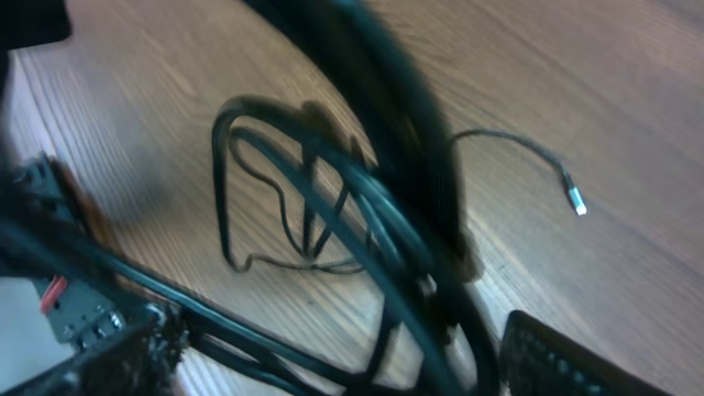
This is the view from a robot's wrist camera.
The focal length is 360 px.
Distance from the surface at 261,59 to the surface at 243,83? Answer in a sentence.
A string stretched from the surface at 243,83 to the surface at 261,59 would measure 1.7 in.
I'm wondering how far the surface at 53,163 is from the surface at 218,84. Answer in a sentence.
Going straight from the surface at 218,84 to the surface at 53,163 covers 9.9 in.
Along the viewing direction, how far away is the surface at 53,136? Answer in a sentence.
The surface at 53,136 has a depth from the camera of 19.8 in.
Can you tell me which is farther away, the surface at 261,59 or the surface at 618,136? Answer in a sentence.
Seen from the camera, of the surface at 261,59 and the surface at 618,136 the further one is the surface at 261,59.
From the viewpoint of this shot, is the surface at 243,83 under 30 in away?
yes
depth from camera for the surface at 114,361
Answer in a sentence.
The estimated depth of the surface at 114,361 from the camera is 2.7 in.
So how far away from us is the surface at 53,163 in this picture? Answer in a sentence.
The surface at 53,163 lies at roughly 19.1 in from the camera.
